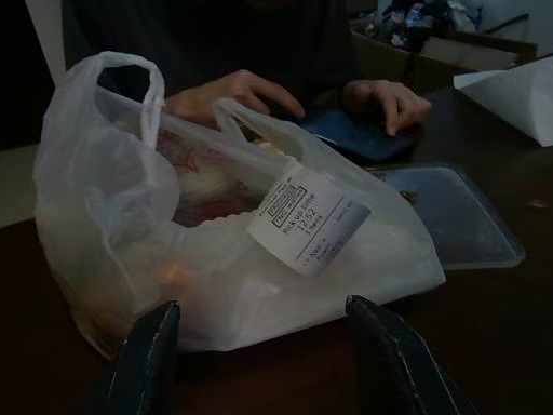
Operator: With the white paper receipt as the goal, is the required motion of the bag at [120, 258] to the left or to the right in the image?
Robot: Right
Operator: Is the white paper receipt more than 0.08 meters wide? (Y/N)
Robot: N
